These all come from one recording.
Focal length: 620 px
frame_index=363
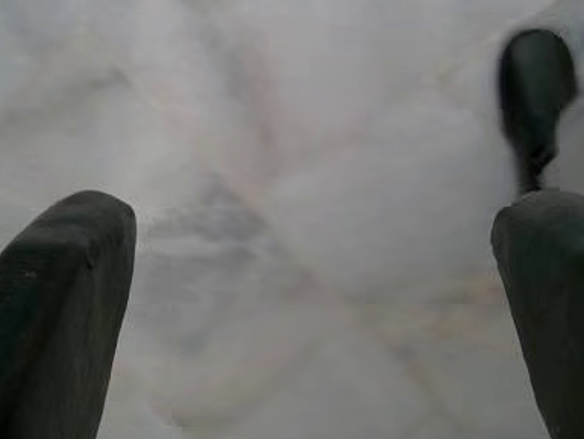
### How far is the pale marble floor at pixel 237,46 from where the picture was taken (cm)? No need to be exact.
About 59 cm

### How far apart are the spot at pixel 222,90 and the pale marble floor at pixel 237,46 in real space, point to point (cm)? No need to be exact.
About 5 cm

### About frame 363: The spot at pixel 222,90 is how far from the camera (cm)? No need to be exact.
About 60 cm

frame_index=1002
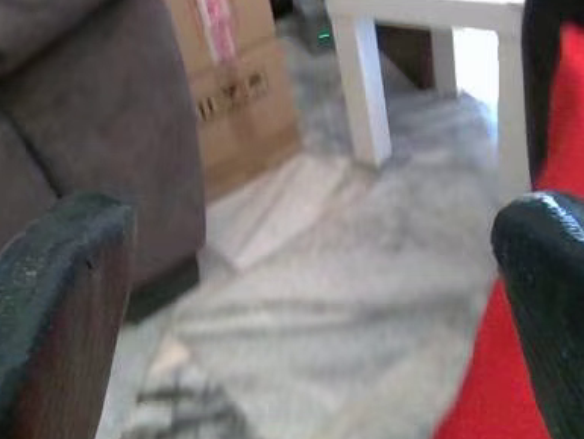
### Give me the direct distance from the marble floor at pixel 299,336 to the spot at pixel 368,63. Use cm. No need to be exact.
About 44 cm

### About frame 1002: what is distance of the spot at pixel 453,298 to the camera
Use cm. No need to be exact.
About 86 cm

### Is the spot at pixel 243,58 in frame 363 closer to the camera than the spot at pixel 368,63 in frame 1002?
Yes

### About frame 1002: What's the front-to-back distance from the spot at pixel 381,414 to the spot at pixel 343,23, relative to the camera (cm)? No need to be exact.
About 20 cm

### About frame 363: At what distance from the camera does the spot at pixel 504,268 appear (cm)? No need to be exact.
About 10 cm

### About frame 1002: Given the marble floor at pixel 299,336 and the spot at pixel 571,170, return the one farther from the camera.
The marble floor at pixel 299,336

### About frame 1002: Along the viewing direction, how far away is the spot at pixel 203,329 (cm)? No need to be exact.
About 90 cm

